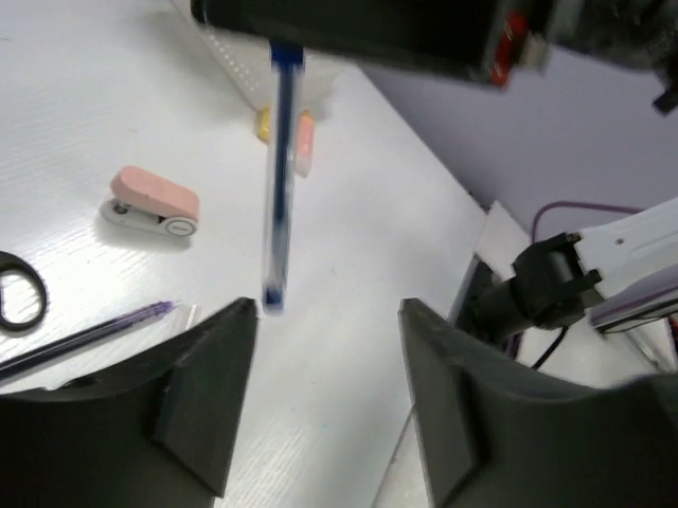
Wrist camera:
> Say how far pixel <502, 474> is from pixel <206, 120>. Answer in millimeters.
My estimate is 411 millimeters.
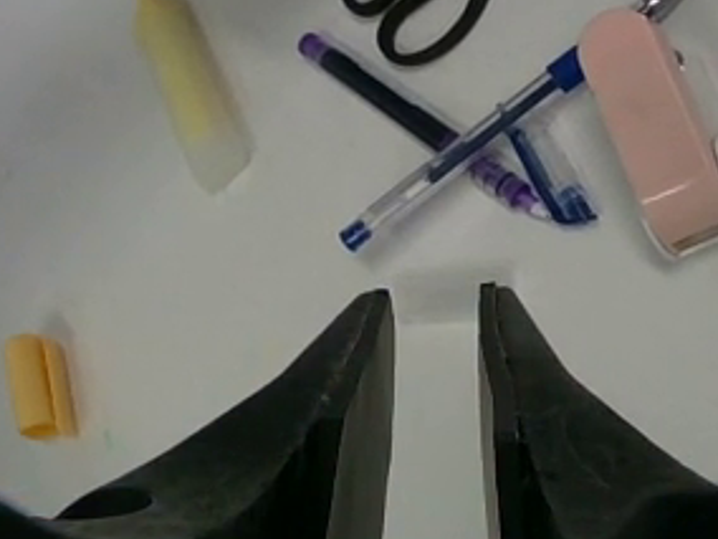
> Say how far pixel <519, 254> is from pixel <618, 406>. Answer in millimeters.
My estimate is 55 millimeters.
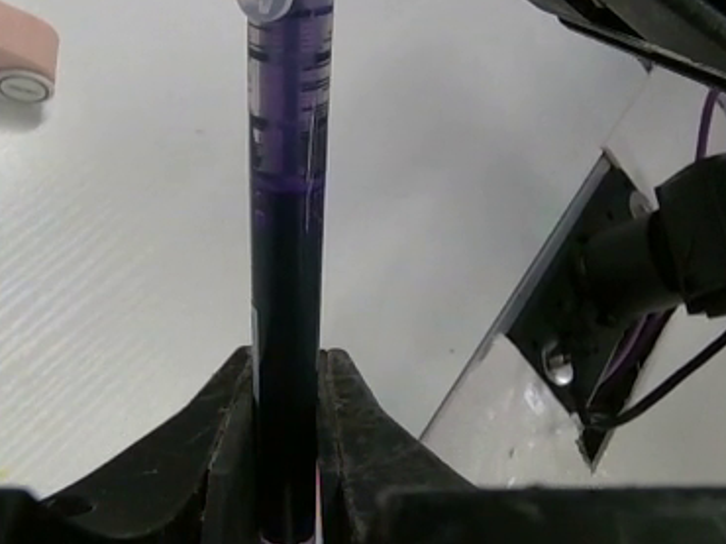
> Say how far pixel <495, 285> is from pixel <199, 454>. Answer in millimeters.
My estimate is 403 millimeters.
